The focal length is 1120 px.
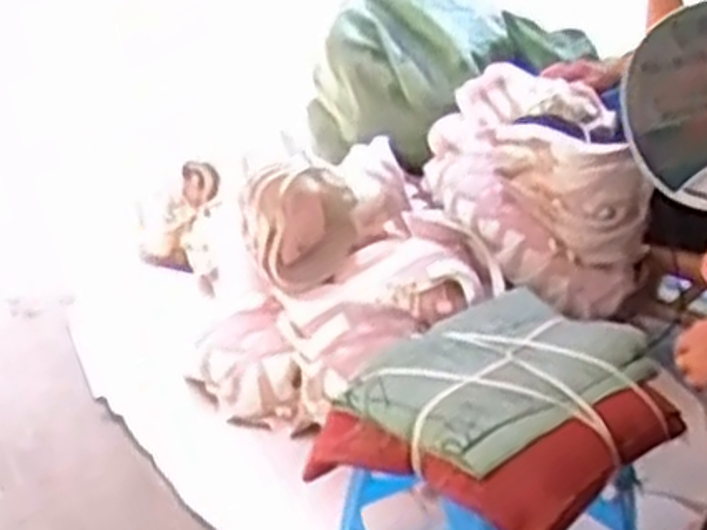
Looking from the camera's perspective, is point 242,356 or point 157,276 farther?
point 157,276

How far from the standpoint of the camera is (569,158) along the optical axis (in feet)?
5.243

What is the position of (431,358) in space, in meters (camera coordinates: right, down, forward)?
(0.088, 0.104, 1.247)

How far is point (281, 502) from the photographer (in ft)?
4.910

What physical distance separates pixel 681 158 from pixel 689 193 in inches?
1.42

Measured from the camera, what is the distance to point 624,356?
1259 millimetres

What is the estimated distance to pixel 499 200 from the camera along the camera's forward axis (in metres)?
1.731

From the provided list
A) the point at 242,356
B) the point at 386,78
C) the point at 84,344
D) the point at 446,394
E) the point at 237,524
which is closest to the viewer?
the point at 446,394

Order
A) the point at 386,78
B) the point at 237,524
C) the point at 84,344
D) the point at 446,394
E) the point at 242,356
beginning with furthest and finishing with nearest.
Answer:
1. the point at 386,78
2. the point at 84,344
3. the point at 242,356
4. the point at 237,524
5. the point at 446,394

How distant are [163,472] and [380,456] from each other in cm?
52.3

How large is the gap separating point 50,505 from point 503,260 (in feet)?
2.498

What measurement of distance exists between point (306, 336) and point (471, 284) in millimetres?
246

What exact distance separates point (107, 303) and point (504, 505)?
107.7 cm

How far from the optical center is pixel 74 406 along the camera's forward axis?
173.1cm

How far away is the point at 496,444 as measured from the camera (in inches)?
43.76

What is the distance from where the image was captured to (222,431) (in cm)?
165.4

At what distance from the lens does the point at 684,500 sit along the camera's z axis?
1.569 metres

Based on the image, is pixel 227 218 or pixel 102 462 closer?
pixel 102 462

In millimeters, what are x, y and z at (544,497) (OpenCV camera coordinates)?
(187, 228, 1076)

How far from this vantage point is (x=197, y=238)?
6.704ft

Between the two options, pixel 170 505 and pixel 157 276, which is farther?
pixel 157 276

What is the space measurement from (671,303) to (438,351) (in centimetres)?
70.5

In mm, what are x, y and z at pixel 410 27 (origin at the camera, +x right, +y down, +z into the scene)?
(117, -487, 2305)
